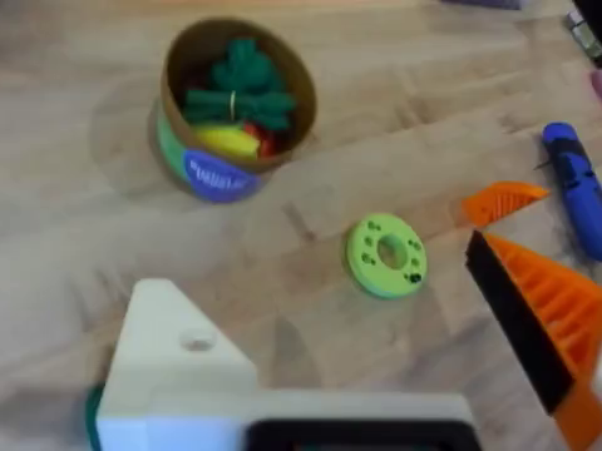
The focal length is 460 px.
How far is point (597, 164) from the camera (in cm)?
70.0
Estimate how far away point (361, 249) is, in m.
0.467
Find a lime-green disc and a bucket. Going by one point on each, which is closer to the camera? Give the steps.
Lime-green disc: pixel (388, 258), depth: about 49.2 cm
Bucket: pixel (223, 177), depth: about 38.6 cm
Comparison: 38.6 < 49.2
Closer to the camera: bucket
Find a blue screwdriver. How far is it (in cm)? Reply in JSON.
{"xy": [593, 219], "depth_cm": 59.0}
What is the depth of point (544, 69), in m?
0.743
